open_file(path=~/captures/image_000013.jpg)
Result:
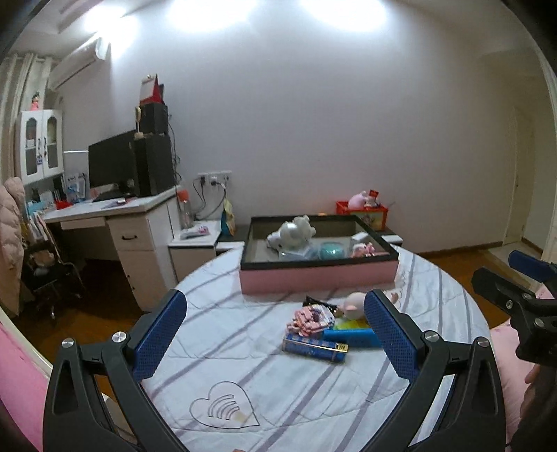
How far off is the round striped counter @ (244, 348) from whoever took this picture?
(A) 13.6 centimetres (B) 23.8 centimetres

(B)

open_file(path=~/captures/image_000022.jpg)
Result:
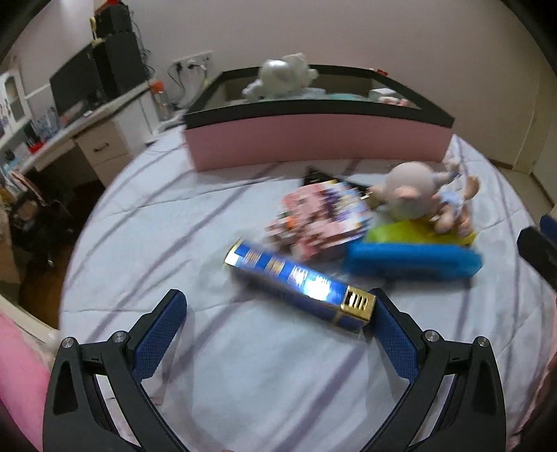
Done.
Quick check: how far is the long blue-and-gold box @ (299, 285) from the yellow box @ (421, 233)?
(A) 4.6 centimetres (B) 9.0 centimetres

(B)

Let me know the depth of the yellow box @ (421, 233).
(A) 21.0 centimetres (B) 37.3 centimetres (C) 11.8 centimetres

(C)

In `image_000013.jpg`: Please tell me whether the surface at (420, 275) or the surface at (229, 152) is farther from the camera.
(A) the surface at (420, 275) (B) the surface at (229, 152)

(B)

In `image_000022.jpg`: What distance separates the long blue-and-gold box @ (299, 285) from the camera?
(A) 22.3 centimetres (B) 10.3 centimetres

(B)

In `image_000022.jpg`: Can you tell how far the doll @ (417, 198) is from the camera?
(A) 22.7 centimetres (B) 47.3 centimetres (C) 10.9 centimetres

(C)

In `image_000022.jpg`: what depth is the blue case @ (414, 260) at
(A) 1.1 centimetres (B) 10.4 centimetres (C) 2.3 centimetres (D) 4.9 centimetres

(B)

